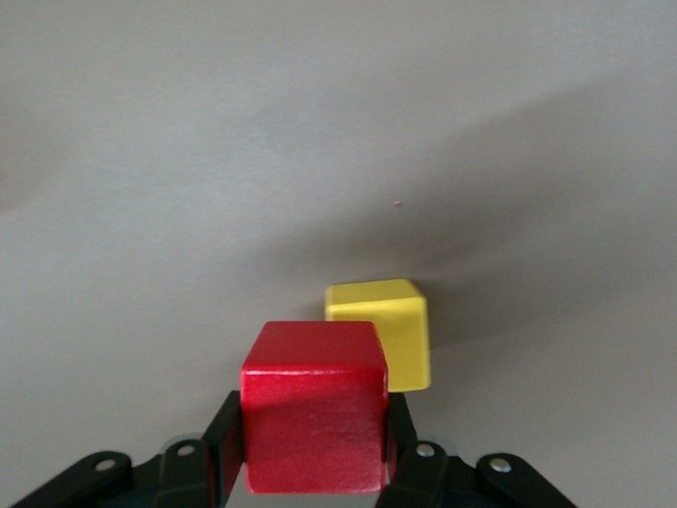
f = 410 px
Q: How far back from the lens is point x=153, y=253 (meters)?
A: 0.240 m
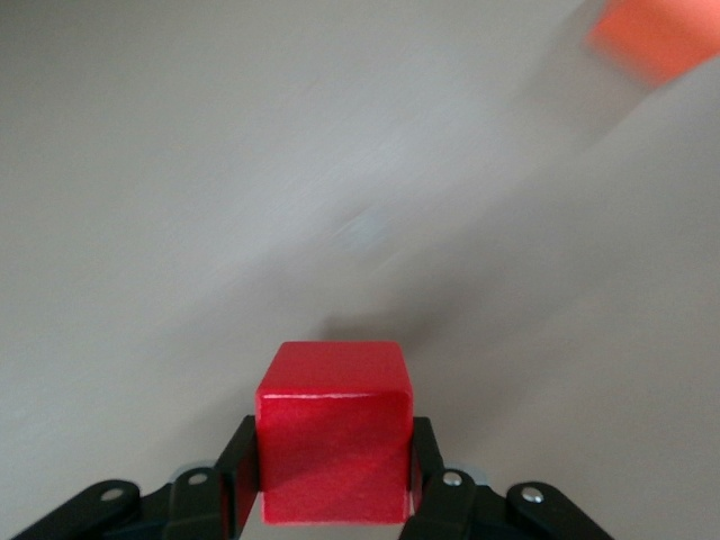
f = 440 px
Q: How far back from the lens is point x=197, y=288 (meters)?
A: 0.223 m
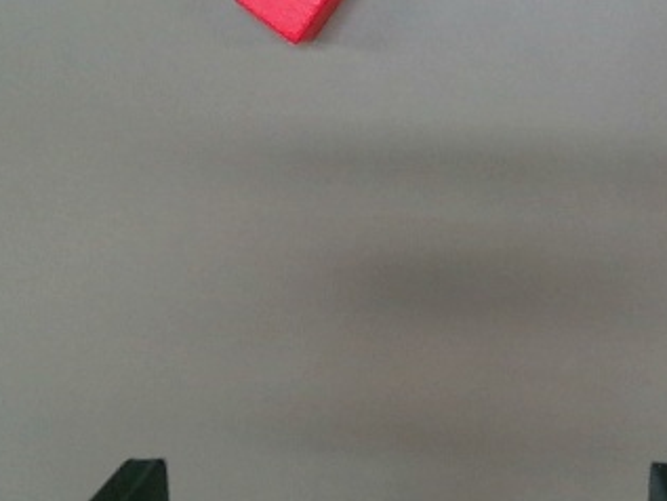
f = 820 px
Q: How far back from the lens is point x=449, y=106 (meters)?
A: 0.556 m
